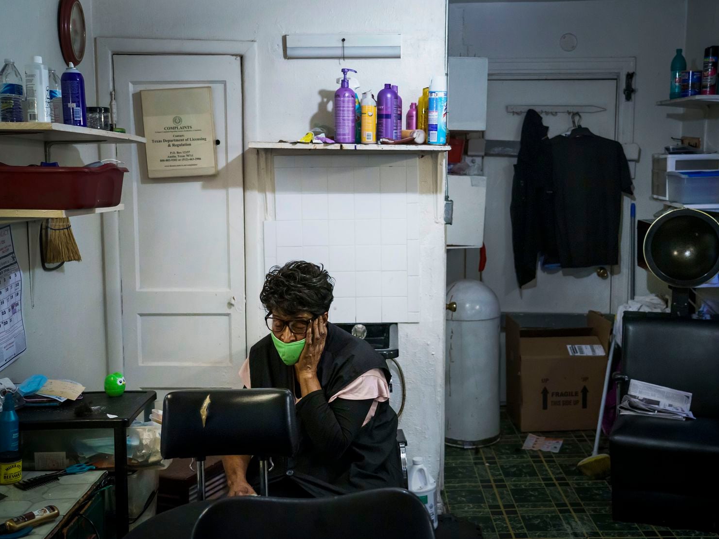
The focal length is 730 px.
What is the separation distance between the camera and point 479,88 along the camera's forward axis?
156 inches

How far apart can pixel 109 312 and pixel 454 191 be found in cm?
202

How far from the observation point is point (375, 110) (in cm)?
297

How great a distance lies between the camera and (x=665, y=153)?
431 centimetres

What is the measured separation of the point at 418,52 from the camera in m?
3.13

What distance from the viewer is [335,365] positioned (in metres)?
2.23

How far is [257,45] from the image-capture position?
3.13 meters

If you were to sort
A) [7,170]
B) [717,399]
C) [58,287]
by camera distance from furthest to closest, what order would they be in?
[717,399] → [58,287] → [7,170]

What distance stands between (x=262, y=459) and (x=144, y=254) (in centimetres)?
152

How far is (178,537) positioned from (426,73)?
2.16 meters

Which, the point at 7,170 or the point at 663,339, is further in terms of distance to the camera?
the point at 663,339

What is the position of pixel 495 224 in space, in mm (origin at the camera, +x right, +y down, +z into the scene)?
(894, -297, 4766)

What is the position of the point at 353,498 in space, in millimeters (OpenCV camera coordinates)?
(-10, 430, 1368)

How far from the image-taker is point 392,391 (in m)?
3.31

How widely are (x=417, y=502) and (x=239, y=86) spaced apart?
2249 mm

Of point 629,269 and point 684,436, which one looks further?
point 629,269

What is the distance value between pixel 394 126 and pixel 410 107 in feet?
0.43

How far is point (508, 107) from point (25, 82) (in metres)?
3.19

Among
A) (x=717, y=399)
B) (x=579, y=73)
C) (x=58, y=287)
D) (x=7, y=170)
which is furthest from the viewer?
(x=579, y=73)

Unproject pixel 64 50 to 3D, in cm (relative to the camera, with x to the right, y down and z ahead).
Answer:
(-114, -84, 282)

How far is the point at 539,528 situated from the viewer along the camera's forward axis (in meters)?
3.19

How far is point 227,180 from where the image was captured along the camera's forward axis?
10.4 ft

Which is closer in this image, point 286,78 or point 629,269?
point 286,78
